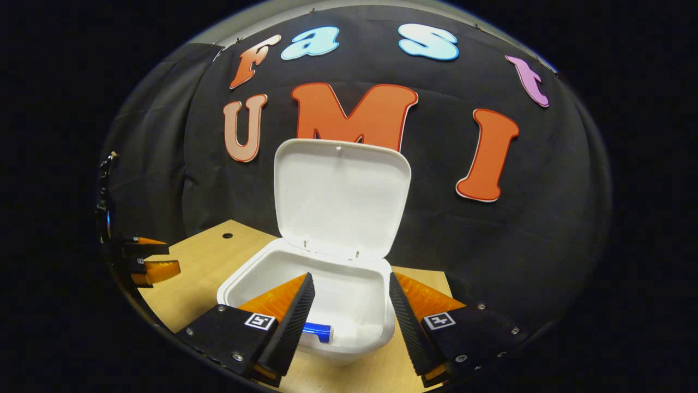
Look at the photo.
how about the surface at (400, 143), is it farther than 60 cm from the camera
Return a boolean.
false

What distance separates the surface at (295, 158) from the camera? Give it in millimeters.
223 mm

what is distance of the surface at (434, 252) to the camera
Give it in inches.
20.2 in

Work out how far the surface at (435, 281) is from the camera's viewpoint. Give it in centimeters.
51.0 cm

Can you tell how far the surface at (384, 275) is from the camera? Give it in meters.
0.236 m

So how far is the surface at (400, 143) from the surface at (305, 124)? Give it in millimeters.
266 mm

